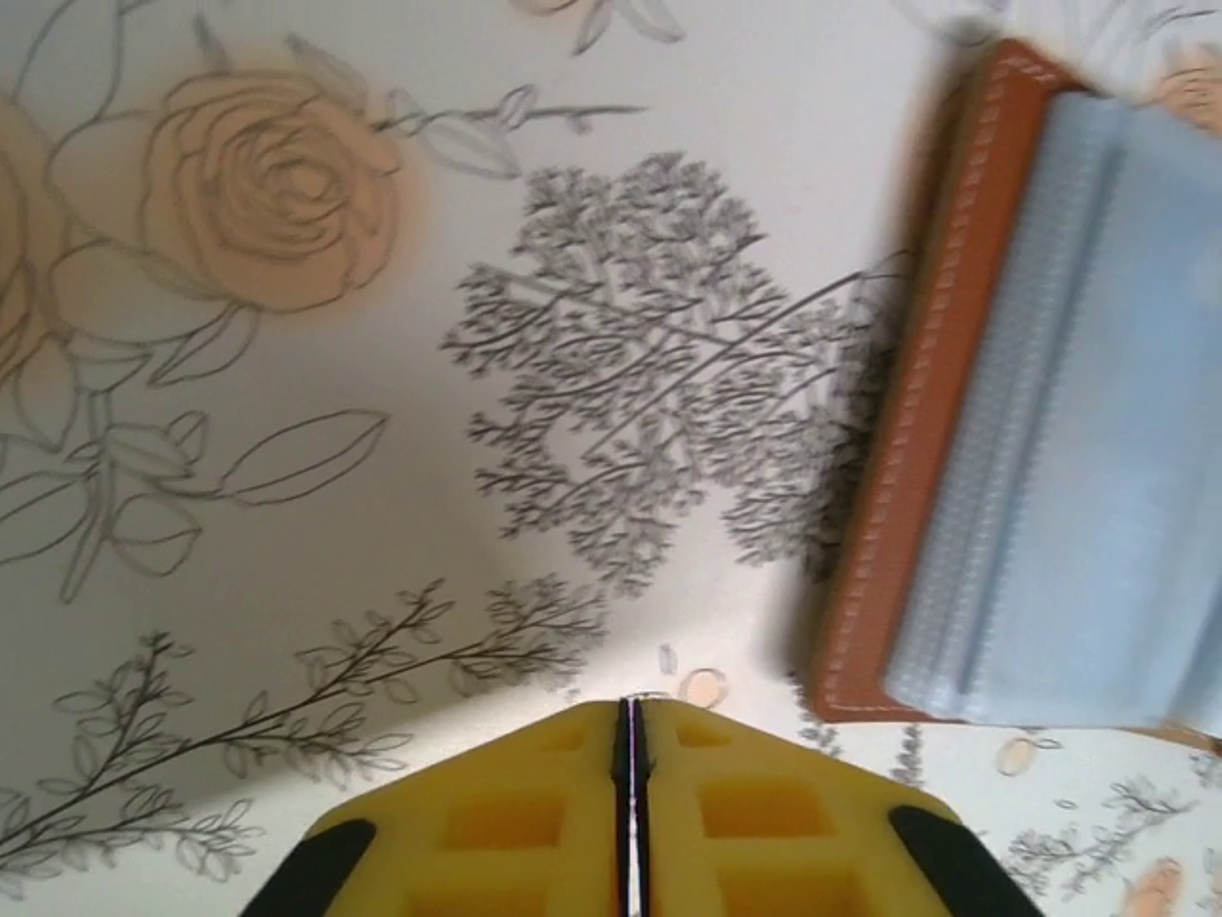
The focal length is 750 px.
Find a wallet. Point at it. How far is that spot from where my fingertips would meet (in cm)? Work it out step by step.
Where the fingertips would meet: at (632, 732), depth ≈ 9.4 cm
Wallet: at (1028, 577), depth ≈ 11.5 cm
Ahead = object depth − fingertip depth = 11.5 − 9.4 = 2.1 cm
Right of the fingertips ≈ 6.2 cm
Down from the fingertips ≈ -1.6 cm
Straight-line distance = √(ahead² + right² + down²) = √(2.1² + 6.2² + (-1.6)²) = 6.7 cm
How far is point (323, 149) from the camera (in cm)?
8.4
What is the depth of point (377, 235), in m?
0.088
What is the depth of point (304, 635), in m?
0.094
